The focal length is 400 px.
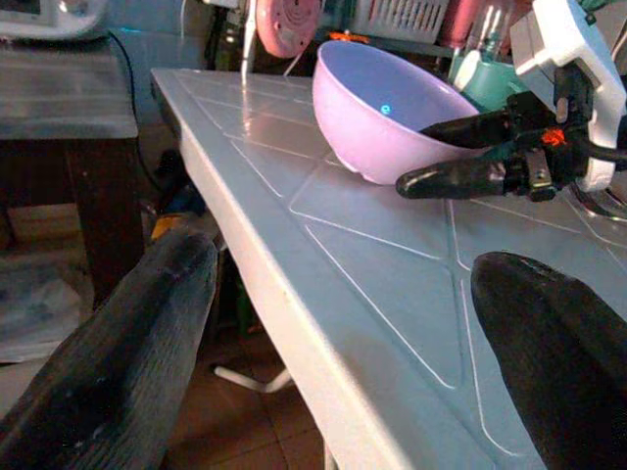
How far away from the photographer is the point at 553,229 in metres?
0.28

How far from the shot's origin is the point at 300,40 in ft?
2.29

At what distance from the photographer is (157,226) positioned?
0.78 m

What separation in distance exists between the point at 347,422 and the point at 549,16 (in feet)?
0.66

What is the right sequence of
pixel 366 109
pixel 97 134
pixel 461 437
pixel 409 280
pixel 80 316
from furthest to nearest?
pixel 80 316
pixel 97 134
pixel 366 109
pixel 409 280
pixel 461 437

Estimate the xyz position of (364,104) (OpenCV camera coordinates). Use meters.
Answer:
(0.030, -0.079, 0.243)

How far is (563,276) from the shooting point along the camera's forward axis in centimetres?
8.1

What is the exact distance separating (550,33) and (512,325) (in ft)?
0.55

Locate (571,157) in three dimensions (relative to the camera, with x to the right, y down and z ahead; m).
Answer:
(0.131, -0.039, 0.200)

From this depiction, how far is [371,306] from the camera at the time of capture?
0.18 meters

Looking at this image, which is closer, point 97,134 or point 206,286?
point 206,286

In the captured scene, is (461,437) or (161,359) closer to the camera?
(161,359)

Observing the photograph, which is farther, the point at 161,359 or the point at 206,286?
the point at 206,286

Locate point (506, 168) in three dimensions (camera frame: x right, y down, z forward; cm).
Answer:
(11.0, -3.7, 22.7)

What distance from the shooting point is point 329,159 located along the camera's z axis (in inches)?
14.02

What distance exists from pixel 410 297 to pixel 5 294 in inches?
35.78

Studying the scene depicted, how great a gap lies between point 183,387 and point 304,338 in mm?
98

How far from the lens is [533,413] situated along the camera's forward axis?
75mm

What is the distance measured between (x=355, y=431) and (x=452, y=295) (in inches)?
3.42

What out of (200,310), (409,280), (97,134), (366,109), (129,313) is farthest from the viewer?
(97,134)

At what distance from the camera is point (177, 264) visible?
0.258 feet

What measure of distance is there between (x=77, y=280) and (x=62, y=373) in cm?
92.6

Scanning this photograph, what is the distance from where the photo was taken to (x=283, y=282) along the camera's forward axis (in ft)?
0.64
